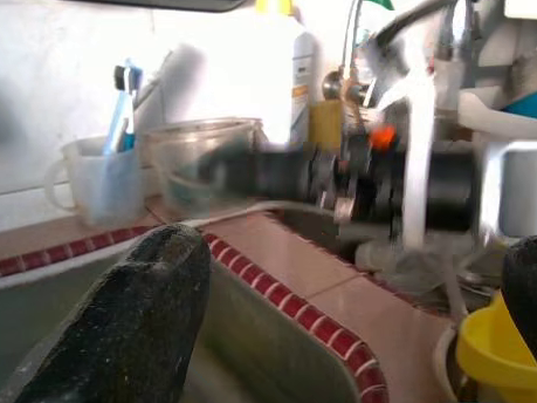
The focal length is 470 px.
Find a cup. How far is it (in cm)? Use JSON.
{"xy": [104, 182], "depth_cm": 44.2}
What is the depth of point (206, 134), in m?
0.442
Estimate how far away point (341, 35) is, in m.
0.646
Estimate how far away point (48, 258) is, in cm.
41.5
